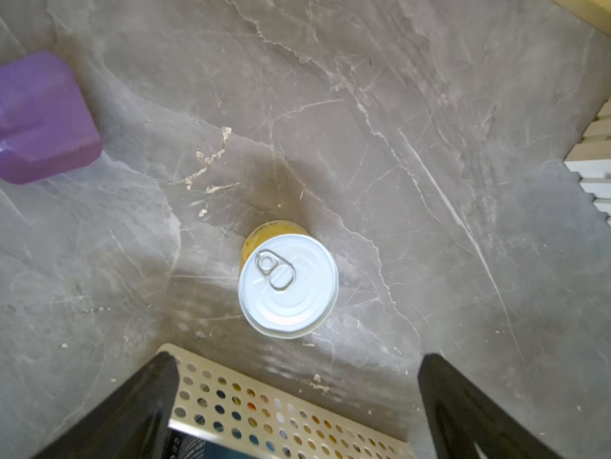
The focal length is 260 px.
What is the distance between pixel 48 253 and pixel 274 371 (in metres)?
0.22

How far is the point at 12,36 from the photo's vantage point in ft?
0.56

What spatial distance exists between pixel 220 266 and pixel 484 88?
1.039ft

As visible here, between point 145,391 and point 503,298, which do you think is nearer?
point 145,391

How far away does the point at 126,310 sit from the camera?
0.724 ft

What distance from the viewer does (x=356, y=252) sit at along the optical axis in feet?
0.88

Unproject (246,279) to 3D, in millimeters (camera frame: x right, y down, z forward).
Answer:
(-43, 33, 181)

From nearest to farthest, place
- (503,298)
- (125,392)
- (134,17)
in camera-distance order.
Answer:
(125,392) → (134,17) → (503,298)

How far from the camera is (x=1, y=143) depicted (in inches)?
6.68

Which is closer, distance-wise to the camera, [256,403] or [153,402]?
[153,402]

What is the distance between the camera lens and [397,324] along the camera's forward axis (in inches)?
11.59

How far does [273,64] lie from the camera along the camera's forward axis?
217 mm

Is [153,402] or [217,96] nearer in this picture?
[153,402]

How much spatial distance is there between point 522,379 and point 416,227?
0.876 ft

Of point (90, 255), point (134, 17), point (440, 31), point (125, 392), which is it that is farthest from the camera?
point (440, 31)

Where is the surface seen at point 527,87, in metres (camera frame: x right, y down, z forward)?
(0.241, -0.144, 0.285)

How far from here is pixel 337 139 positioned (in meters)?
0.24

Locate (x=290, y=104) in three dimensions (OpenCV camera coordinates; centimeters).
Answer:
(-1.4, -10.5, 22.6)

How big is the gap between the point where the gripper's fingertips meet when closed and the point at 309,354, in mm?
192

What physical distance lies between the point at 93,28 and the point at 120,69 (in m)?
0.03

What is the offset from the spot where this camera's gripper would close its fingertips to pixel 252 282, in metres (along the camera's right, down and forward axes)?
(-0.034, -0.012, 0.086)

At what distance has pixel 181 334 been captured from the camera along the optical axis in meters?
0.24

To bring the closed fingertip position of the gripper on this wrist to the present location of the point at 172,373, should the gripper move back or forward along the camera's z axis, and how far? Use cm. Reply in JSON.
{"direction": "forward", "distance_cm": 6.8}

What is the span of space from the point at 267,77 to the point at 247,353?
0.799 feet

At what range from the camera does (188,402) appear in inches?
7.27

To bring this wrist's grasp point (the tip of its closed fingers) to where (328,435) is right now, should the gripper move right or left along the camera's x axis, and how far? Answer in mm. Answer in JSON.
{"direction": "right", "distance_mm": 26}

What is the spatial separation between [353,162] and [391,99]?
0.221 ft
